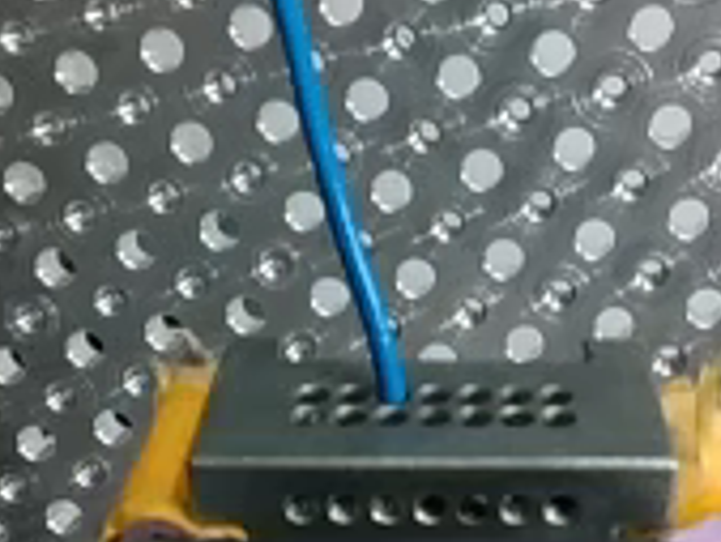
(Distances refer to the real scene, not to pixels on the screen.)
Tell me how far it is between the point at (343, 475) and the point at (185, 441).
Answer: 2cm
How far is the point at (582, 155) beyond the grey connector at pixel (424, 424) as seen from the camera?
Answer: 14cm
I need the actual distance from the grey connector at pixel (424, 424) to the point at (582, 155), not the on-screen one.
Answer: 15cm
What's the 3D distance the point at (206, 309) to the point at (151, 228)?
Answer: 2cm
